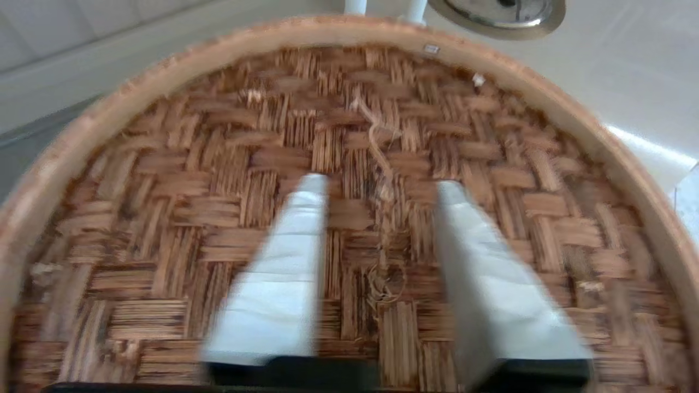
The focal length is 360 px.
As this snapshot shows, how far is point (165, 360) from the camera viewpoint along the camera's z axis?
0.366 feet

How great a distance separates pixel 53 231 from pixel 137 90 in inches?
2.78

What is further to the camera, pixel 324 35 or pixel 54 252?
pixel 324 35

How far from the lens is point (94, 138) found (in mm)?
148

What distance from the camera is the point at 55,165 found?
0.448 feet

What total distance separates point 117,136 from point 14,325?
0.080 metres

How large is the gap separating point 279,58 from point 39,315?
0.503 feet

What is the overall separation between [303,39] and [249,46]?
3.0 cm

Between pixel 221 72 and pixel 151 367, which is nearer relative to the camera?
pixel 151 367

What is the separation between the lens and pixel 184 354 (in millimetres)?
113

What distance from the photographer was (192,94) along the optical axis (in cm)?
17.2

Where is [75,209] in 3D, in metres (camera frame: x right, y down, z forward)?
(-0.105, 0.004, 0.133)

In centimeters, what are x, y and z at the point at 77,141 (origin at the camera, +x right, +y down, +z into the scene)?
(-11.1, -2.4, 14.3)

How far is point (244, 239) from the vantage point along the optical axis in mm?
135

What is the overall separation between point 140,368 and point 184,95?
122 mm

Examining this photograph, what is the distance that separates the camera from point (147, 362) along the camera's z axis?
0.111m

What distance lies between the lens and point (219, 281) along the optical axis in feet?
0.413

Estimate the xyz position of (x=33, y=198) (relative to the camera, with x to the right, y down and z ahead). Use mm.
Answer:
(-116, -1, 128)

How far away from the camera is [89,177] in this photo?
5.55 inches
